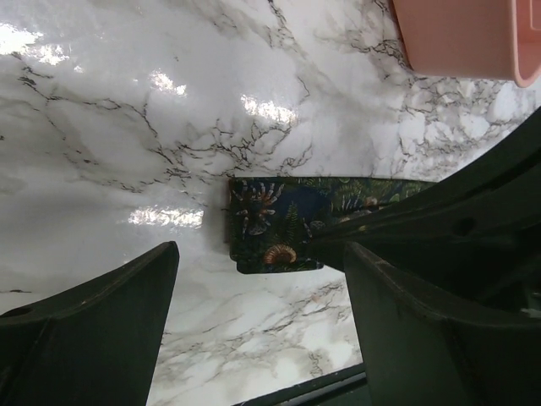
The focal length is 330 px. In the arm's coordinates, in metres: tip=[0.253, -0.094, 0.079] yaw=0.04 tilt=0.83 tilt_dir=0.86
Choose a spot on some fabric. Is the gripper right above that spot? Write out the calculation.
Fabric: pixel (276, 213)
Where the gripper would land: (196, 211)
Gap right in the picture ≈ 0.033 m
Gap up in the picture ≈ 0.003 m
Picture right, in the arm's axes = (cos(yaw), sin(yaw)) = (cos(0.04), sin(0.04)) = (0.999, 0.040)
Picture up, in the arm's axes = (-sin(yaw), cos(yaw)) = (-0.040, 0.999)
Move = gap right * picture right + gap up * picture up = 0.033 * (0.999, 0.040) + 0.003 * (-0.040, 0.999) = (0.033, 0.004) m
Target = tip + move = (0.253, -0.094) + (0.033, 0.004) = (0.286, -0.090) m
Length of the move = sqrt(0.033^2 + 0.004^2) = 0.033 m
Lined up (within 0.02 m)? 0.033 >= 0.02, so no
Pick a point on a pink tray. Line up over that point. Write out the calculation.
Pink tray: pixel (467, 38)
Where the gripper would land: (196, 211)
Gap right in the picture ≈ 0.175 m
Gap up in the picture ≈ 0.105 m
Picture right, in the arm's axes = (cos(yaw), sin(yaw)) = (cos(0.04), sin(0.04)) = (0.999, 0.040)
Picture up, in the arm's axes = (-sin(yaw), cos(yaw)) = (-0.040, 0.999)
Move = gap right * picture right + gap up * picture up = 0.175 * (0.999, 0.040) + 0.105 * (-0.040, 0.999) = (0.171, 0.112) m
Target = tip + move = (0.253, -0.094) + (0.171, 0.112) = (0.424, 0.018) m
Length of the move = sqrt(0.171^2 + 0.112^2) = 0.204 m
Lined up already (within 0.02 m)? 0.204 >= 0.02, so no
